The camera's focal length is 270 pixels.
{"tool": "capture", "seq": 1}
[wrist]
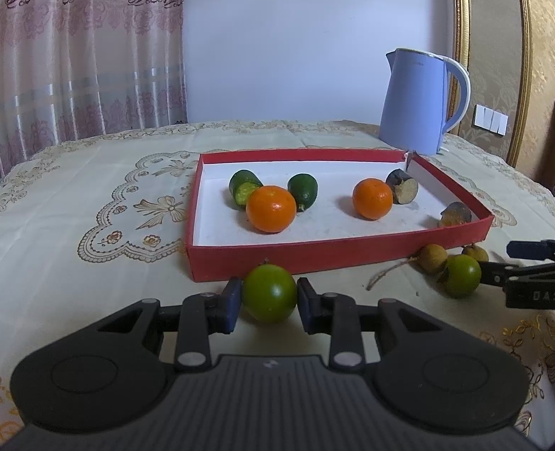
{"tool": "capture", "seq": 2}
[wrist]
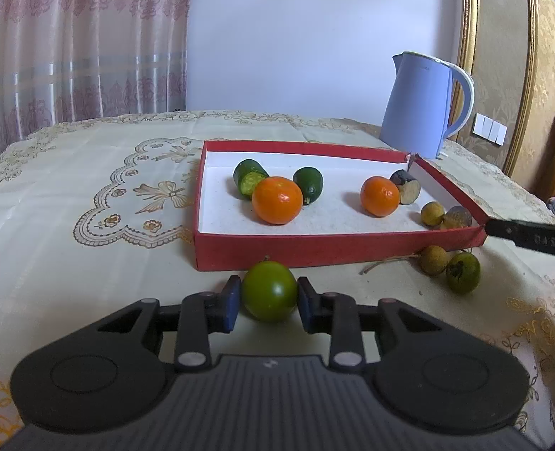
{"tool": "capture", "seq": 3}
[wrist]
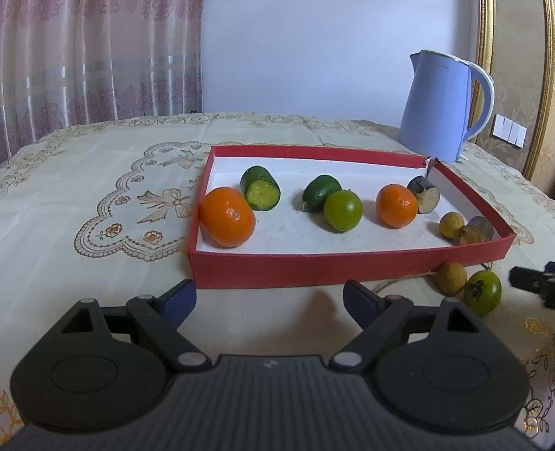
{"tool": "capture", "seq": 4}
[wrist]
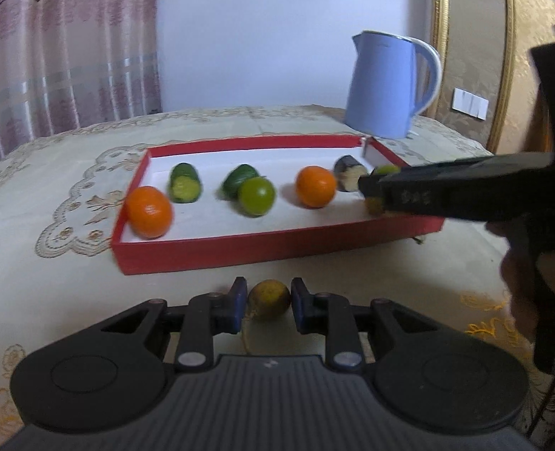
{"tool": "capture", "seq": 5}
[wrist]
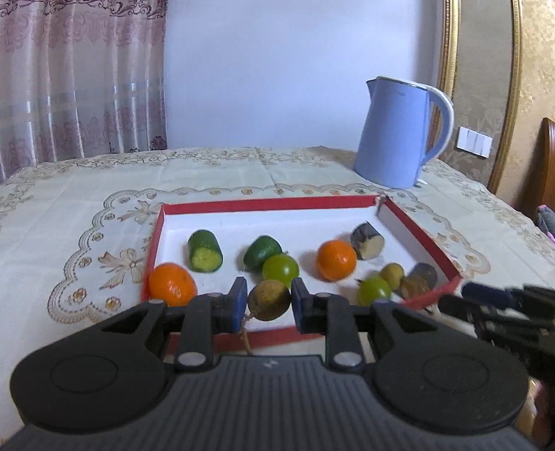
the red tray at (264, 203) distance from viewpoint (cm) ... 34.1
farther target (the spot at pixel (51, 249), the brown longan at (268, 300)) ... spot at pixel (51, 249)
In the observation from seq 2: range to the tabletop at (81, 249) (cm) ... 17.5
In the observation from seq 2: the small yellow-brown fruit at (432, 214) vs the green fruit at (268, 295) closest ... green fruit
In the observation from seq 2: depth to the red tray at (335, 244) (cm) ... 18.3
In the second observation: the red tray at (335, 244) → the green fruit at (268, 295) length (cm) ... 7.0
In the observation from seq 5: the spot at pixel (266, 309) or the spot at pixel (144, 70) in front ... spot at pixel (266, 309)
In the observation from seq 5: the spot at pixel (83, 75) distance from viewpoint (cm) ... 63.8
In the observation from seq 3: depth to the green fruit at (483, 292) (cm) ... 15.0
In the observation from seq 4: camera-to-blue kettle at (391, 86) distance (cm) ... 45.0
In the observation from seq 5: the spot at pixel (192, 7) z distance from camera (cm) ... 86.5
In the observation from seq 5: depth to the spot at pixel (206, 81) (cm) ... 106.1
